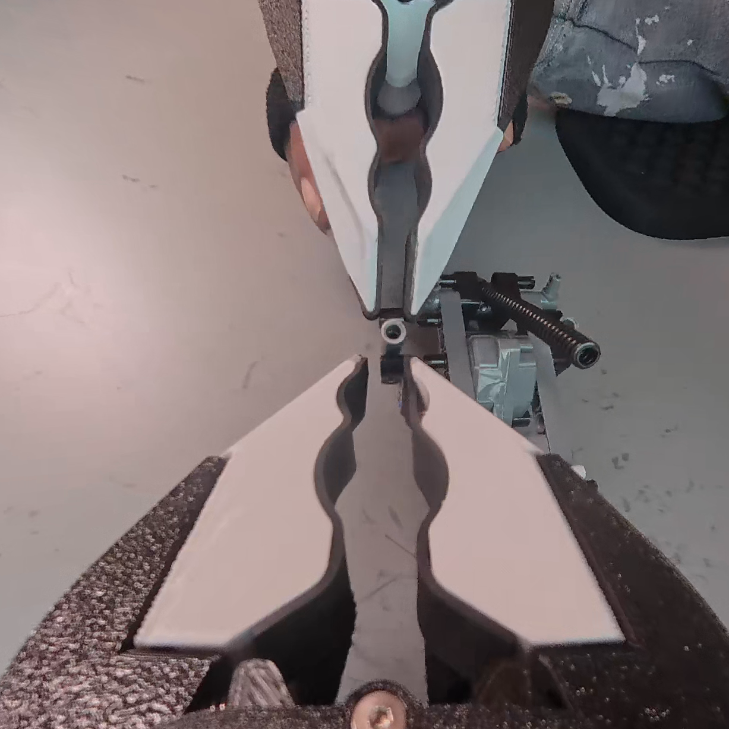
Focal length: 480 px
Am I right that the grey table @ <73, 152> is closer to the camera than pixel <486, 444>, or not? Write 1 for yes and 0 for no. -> 0
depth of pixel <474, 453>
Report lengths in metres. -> around 0.095 m
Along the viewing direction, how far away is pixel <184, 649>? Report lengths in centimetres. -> around 6.1 cm
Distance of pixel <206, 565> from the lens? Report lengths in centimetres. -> around 7.2 cm
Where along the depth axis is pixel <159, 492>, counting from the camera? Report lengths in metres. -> around 0.181 m
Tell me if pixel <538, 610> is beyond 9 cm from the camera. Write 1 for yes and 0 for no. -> 0
